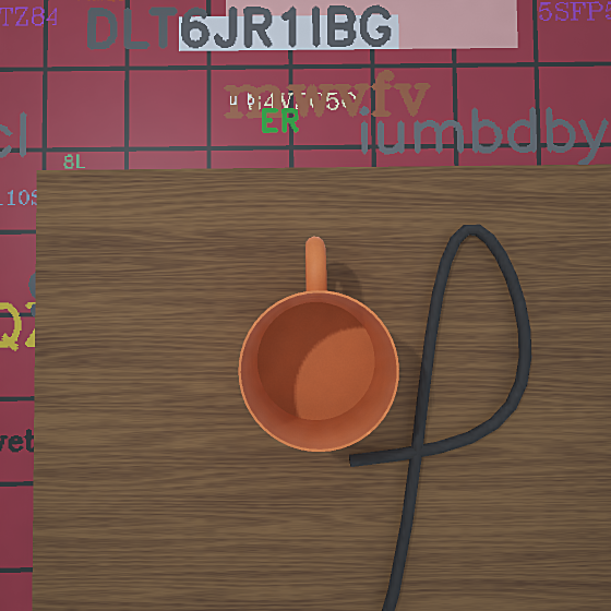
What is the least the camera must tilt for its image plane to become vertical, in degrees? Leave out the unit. 88
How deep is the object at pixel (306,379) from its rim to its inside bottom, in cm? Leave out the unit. 6
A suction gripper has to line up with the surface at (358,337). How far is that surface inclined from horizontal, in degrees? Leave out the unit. 0
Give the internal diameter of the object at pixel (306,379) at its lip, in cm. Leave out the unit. 7
